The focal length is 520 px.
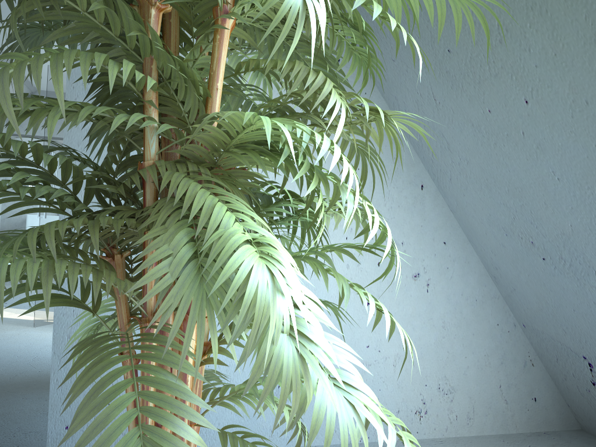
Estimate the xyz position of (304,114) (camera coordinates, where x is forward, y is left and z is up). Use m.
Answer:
(0.91, -0.01, 0.19)

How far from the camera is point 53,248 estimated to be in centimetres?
65

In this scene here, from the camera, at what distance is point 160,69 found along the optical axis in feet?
2.67

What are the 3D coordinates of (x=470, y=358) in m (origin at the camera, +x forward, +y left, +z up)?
(2.21, -0.74, -0.58)

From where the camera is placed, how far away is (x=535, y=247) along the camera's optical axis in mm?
1822

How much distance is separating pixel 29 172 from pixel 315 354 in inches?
22.2

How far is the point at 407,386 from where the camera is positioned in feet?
6.99

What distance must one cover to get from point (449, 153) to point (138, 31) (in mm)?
1435

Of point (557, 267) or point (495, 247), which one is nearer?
point (557, 267)

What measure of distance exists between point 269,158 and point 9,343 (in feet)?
4.85

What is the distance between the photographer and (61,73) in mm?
653

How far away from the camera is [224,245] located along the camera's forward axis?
0.59 metres

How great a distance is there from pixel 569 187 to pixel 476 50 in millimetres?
481

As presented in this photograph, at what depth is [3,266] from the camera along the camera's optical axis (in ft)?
1.98

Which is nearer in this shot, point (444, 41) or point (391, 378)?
point (444, 41)

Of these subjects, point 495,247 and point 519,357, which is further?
point 519,357

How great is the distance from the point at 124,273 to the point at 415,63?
1.30 m

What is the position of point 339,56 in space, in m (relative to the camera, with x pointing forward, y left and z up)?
(1.06, -0.08, 0.34)

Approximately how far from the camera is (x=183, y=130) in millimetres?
856

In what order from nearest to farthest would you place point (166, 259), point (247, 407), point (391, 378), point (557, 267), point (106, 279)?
point (166, 259), point (106, 279), point (557, 267), point (247, 407), point (391, 378)

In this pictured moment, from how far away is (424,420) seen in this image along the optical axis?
2.15m

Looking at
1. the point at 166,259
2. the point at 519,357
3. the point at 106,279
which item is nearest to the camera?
the point at 166,259

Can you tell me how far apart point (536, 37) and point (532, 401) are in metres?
1.66
